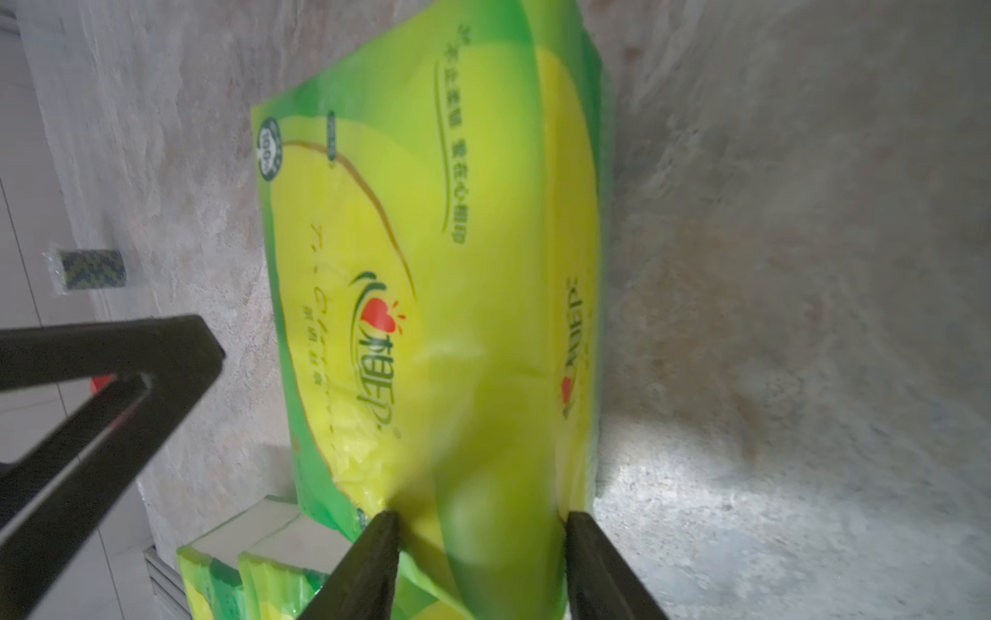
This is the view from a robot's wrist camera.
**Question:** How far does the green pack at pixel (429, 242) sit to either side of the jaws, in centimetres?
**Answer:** 1.2 centimetres left

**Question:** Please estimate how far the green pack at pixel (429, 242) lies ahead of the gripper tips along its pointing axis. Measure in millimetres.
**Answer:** 12 millimetres

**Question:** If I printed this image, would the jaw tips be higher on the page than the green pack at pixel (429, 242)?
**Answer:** no

